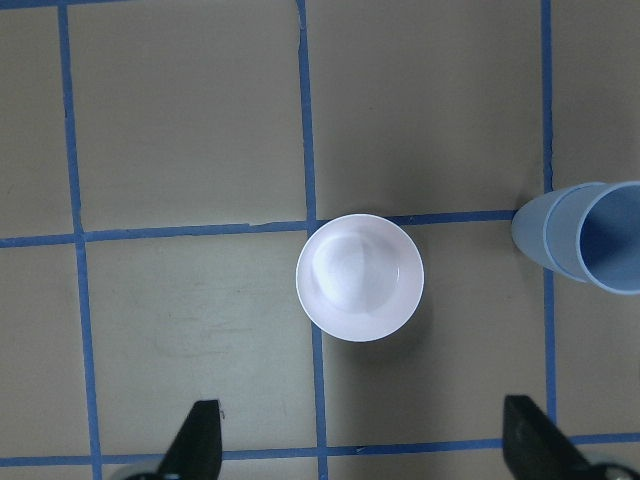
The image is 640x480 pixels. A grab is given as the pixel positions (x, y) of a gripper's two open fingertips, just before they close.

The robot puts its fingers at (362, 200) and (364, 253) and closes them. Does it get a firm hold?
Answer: Yes

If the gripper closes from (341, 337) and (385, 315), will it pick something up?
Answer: No

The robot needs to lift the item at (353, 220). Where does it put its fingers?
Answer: [[380, 264], [423, 245]]

